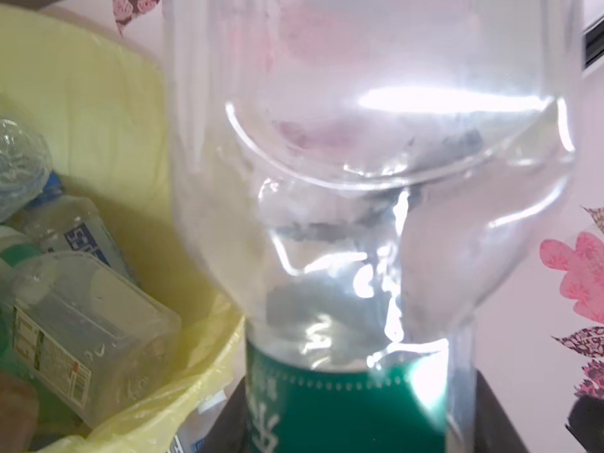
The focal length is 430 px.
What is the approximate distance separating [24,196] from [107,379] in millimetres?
132

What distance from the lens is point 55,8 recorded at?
1.117 ft

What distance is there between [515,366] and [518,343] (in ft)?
0.111

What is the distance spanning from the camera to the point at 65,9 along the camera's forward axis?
0.344 meters

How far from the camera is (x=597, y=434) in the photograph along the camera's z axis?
203 mm

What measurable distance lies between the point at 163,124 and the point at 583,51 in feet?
1.929

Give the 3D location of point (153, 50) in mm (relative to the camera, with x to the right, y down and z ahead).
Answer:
(-136, -154, 401)

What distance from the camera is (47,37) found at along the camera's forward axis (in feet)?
1.025

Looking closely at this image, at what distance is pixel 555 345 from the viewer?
637 mm

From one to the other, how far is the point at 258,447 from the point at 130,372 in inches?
9.24

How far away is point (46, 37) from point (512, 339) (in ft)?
2.304

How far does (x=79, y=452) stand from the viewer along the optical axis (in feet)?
0.676

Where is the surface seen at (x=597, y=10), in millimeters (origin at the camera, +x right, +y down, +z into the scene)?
(413, -278, 518)

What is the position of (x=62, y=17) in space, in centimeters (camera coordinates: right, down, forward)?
(-18.8, -15.7, 34.9)

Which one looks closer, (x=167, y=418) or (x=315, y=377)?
(x=315, y=377)

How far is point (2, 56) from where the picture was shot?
313 millimetres

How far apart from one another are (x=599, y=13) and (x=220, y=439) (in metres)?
0.699

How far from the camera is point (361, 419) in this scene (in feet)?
0.225

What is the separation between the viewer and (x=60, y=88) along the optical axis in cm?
35.1
